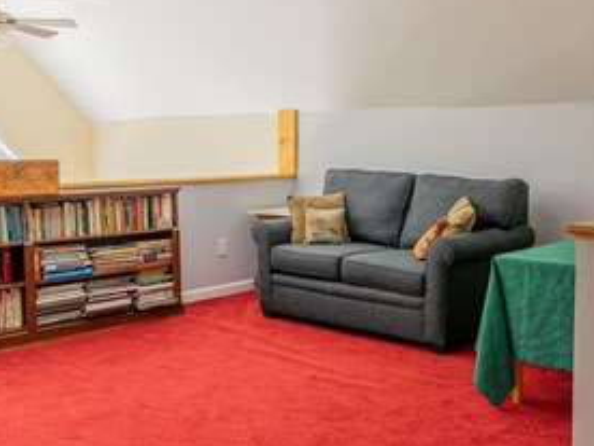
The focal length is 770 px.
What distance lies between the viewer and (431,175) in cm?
503

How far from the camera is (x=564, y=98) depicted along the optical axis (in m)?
4.75

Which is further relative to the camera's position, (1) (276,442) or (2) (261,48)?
(2) (261,48)

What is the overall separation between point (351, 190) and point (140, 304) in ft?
5.27

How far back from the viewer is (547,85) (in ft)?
15.5

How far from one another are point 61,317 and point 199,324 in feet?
2.81

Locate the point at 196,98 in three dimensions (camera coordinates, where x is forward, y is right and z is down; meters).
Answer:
(6.97, -0.92, -1.14)

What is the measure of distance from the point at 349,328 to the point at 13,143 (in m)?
4.86

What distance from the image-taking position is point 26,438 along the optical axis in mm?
2910

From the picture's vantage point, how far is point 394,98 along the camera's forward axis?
18.2 ft

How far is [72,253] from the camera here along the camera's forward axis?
4.48m

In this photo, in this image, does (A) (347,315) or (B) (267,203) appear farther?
(B) (267,203)

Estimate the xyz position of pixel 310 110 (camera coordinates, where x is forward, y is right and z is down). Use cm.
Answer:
(610, 10, -89)

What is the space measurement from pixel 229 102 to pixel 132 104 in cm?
149

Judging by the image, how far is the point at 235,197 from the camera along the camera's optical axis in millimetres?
5728

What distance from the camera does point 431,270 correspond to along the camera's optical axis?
13.4 ft

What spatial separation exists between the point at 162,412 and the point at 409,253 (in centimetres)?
194

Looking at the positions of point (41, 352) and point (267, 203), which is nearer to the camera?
point (41, 352)

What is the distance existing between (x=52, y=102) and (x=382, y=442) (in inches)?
254

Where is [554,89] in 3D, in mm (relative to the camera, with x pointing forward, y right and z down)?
(4739, 1558, -812)

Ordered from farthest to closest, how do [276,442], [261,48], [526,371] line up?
1. [261,48]
2. [526,371]
3. [276,442]

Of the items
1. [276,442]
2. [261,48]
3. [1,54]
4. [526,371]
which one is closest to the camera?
[276,442]

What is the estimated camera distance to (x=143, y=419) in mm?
3147
